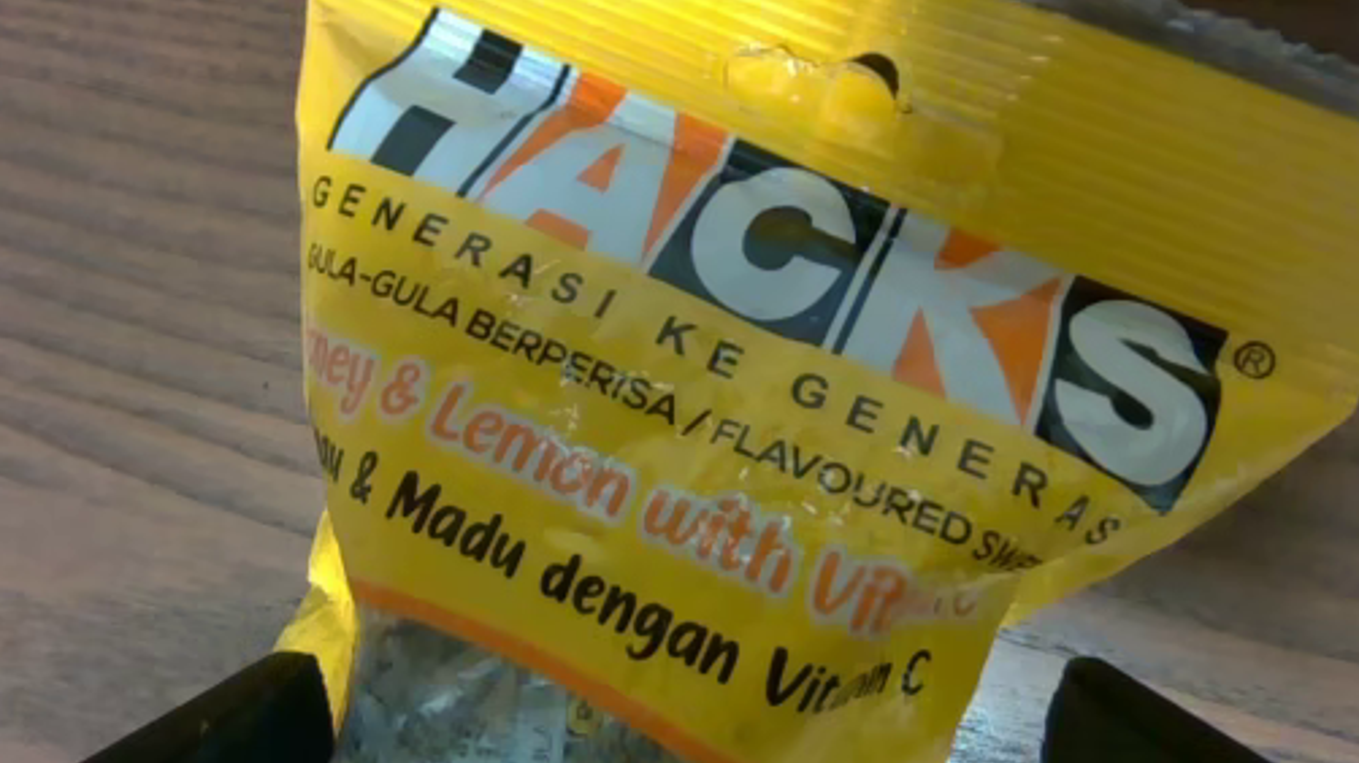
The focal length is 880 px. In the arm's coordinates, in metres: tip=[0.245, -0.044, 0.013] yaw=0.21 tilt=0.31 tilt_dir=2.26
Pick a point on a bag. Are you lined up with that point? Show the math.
Bag: pixel (870, 255)
Spot straight below the gripper: (672, 704)
Gap right in the picture ≈ 0.019 m
Gap up in the picture ≈ 0.049 m
Picture right, in the arm's axes = (cos(yaw), sin(yaw)) = (cos(0.21), sin(0.21)) = (0.978, 0.208)
Picture up, in the arm's axes = (-sin(yaw), cos(yaw)) = (-0.208, 0.978)
Move = gap right × picture right + gap up × picture up = 0.019 × (0.978, 0.208) + 0.049 × (-0.208, 0.978) = (0.008, 0.052) m
New position = tip + move = (0.245, -0.044) + (0.008, 0.052) = (0.253, 0.008) m
Length of the move = √(0.008² + 0.052²) = 0.053 m
Lined up (within 0.02 m)? 0.053 ≥ 0.02, so no
